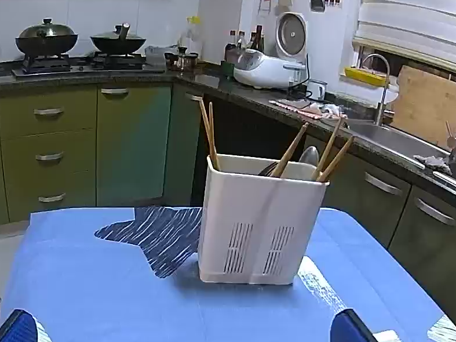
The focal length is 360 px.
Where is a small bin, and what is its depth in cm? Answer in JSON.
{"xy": [258, 224], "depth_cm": 42.2}
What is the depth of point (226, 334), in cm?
39.0
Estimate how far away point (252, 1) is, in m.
1.830
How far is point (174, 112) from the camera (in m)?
1.808
